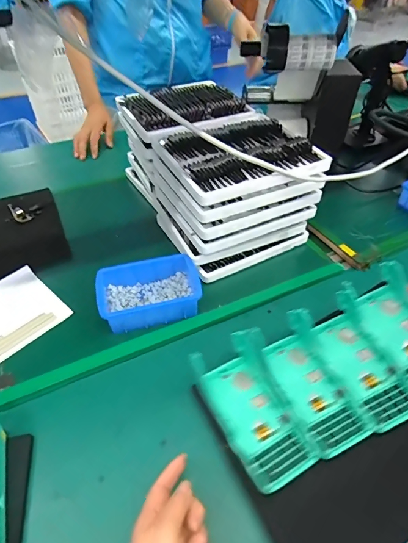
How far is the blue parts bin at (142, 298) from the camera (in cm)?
52.6
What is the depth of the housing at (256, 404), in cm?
41.6
